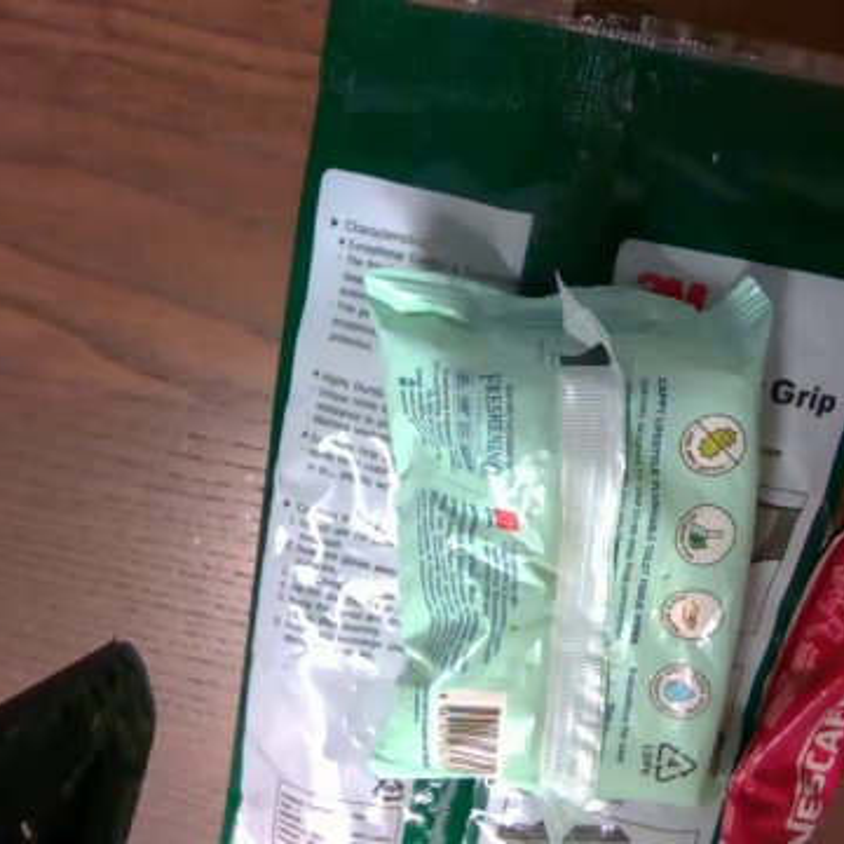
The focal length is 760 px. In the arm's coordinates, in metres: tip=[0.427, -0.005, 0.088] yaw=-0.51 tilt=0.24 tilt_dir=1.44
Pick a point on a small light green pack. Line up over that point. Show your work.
Small light green pack: at (575, 397)
Going straight down, the gripper lands at: (546, 533)
Error right in the image ≈ 0.006 m
Error up in the image ≈ 0.028 m
Image right, in the arm's axes = (cos(yaw), sin(yaw)) = (cos(-0.51), sin(-0.51)) = (0.873, -0.488)
Image up, in the arm's axes = (-sin(yaw), cos(yaw)) = (0.488, 0.873)
Move = error right * image right + error up * image up = 0.006 * (0.873, -0.488) + 0.028 * (0.488, 0.873) = (0.019, 0.022) m
Goal = tip + move = (0.427, -0.005) + (0.019, 0.022) = (0.446, 0.017) m
Length of the move = sqrt(0.019^2 + 0.022^2) = 0.029 m
Lined up to begin with (within 0.02 m)? 0.029 >= 0.02, so no
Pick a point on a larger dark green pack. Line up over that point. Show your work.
Larger dark green pack: at (648, 153)
Going straight down, the gripper lands at: (546, 533)
Error right in the image ≈ 0.019 m
Error up in the image ≈ 0.076 m
Image right, in the arm's axes = (cos(yaw), sin(yaw)) = (cos(-0.51), sin(-0.51)) = (0.873, -0.488)
Image up, in the arm's axes = (-sin(yaw), cos(yaw)) = (0.488, 0.873)
Move = error right * image right + error up * image up = 0.019 * (0.873, -0.488) + 0.076 * (0.488, 0.873) = (0.054, 0.057) m
Goal = tip + move = (0.427, -0.005) + (0.054, 0.057) = (0.481, 0.052) m
Length of the move = sqrt(0.054^2 + 0.057^2) = 0.079 m
Lined up to begin with (within 0.02 m)? 0.079 >= 0.02, so no
